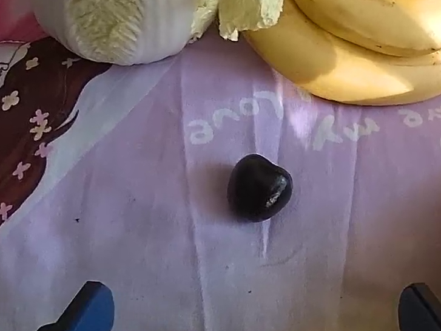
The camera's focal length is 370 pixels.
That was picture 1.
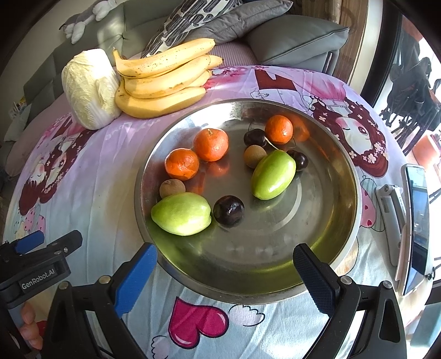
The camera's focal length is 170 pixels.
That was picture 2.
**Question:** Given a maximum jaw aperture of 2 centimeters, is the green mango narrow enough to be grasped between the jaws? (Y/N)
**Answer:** N

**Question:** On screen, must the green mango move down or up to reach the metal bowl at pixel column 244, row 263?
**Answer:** down

